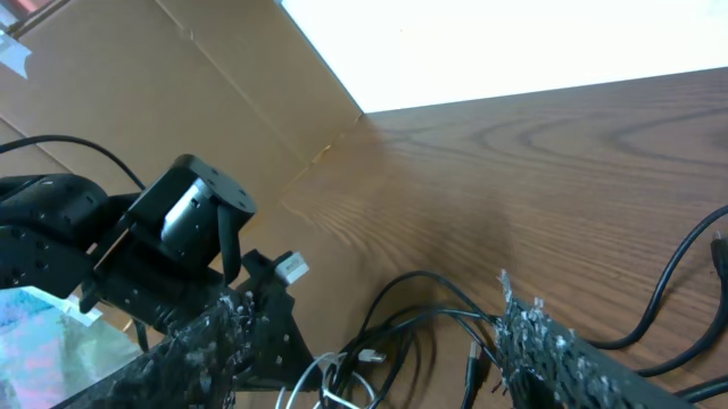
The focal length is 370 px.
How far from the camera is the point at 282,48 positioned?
36.22 inches

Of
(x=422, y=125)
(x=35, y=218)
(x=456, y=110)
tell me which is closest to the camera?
(x=35, y=218)

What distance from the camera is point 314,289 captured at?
1.795 feet

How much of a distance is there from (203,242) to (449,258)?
0.27 m

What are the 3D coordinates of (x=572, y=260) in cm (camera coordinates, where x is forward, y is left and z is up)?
(32.0, -18.5, -5.1)

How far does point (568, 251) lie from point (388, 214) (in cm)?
28.1

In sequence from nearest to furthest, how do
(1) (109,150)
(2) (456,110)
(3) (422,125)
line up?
1. (2) (456,110)
2. (3) (422,125)
3. (1) (109,150)

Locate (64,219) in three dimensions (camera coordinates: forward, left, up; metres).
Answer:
(0.236, 0.192, -0.011)

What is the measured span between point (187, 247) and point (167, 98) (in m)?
0.70

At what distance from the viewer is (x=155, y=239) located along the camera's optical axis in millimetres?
255

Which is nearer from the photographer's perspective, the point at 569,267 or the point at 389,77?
the point at 569,267

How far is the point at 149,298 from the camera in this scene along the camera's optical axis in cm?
26.3

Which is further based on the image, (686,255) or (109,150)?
(109,150)

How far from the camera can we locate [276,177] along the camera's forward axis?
96.4 centimetres

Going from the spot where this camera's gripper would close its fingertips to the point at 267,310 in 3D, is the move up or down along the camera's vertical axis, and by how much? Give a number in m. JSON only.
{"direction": "down", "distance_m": 0.052}

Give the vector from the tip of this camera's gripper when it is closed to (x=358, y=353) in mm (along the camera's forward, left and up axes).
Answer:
(291, 1, -124)

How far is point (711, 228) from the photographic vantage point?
268mm

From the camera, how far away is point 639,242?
0.29 metres

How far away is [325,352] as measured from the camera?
1.418ft

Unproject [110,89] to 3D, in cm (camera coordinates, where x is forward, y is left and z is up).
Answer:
(77.9, 53.1, 24.1)

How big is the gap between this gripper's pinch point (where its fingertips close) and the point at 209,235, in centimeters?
19.8

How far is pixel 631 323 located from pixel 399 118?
650 mm

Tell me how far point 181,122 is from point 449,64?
605 mm

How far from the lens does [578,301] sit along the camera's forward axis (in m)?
0.29

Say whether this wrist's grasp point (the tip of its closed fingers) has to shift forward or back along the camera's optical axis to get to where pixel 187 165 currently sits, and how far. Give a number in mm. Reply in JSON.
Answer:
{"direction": "forward", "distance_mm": 161}

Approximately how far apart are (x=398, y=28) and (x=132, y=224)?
1.920ft

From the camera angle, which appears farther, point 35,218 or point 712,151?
point 712,151
